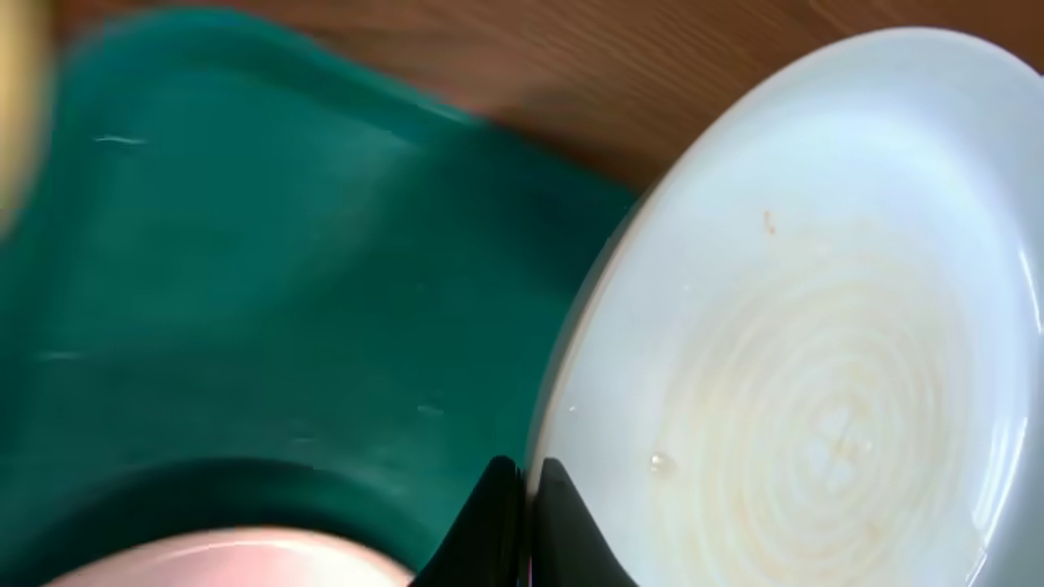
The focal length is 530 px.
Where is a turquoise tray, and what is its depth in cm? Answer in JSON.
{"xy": [299, 251], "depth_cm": 19.2}
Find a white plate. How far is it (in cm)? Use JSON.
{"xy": [785, 426], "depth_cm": 13.2}
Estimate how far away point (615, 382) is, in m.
0.110
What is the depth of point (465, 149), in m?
0.209
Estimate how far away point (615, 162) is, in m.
0.235
